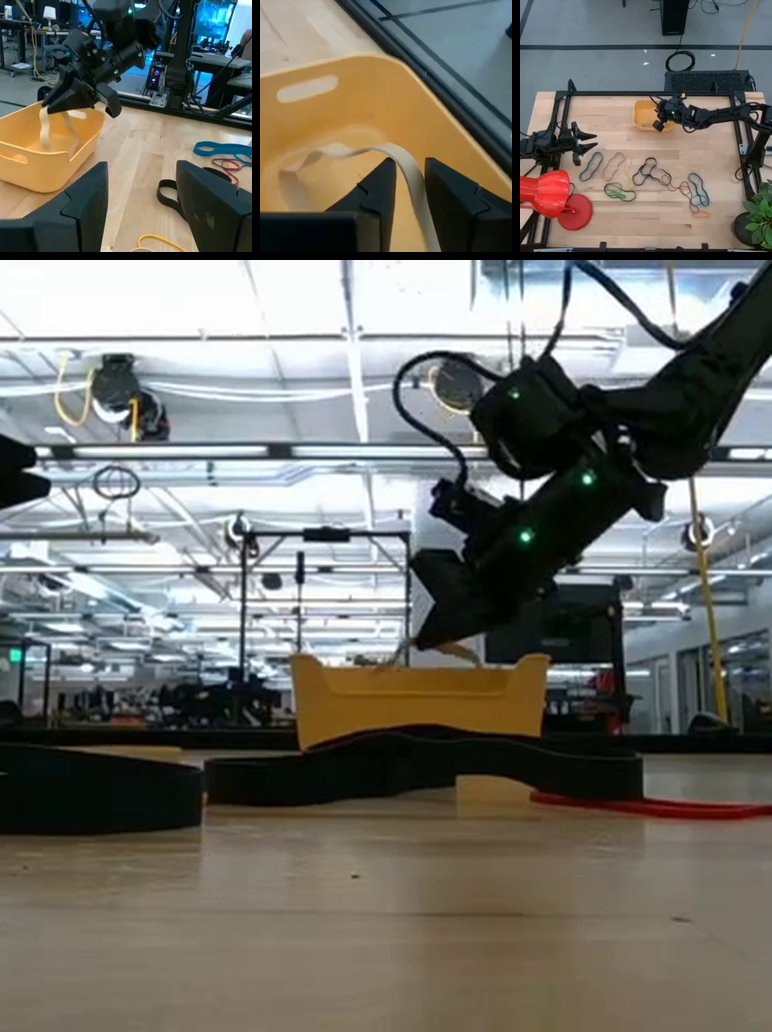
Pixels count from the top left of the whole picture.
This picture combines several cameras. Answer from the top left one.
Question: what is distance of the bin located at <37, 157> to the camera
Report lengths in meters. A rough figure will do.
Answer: 0.29 meters

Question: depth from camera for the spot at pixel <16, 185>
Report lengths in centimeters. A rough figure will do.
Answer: 33 centimeters

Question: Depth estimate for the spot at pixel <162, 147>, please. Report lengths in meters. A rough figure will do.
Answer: 0.51 meters

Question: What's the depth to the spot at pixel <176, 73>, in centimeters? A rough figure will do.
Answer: 70 centimeters

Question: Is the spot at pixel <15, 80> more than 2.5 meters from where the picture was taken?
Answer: yes

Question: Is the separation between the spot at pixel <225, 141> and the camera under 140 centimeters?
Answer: yes

